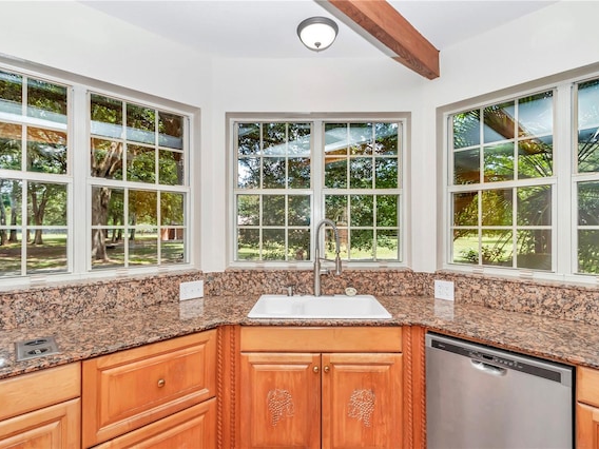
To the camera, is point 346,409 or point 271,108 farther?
point 271,108

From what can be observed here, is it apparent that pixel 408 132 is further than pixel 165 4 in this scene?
Yes

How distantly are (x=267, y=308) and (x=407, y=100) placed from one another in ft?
5.81

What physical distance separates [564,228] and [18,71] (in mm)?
3201

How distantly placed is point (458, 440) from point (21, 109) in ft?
9.37

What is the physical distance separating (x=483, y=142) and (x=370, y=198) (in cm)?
85

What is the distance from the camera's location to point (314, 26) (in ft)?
5.35

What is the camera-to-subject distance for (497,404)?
130cm

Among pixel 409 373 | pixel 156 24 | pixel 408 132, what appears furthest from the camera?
pixel 408 132

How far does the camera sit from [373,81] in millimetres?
2149

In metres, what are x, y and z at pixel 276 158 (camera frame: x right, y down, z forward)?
(-0.17, -0.51, 2.35)

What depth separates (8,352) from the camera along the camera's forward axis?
1.23 meters

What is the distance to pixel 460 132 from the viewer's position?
2.14 meters

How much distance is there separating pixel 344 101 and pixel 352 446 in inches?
83.9

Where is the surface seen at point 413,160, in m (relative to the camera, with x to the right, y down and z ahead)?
(0.85, -0.47, 2.19)

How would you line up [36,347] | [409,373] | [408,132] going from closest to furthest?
[36,347]
[409,373]
[408,132]

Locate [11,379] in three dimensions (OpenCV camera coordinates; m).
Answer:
(-1.01, 0.54, 1.09)

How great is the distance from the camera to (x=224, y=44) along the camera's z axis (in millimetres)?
2049

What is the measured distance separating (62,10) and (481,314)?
2879 mm

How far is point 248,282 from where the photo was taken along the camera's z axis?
2.18 metres

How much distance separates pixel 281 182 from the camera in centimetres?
234

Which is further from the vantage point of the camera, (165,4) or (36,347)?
(165,4)

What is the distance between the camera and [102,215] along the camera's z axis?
1949mm
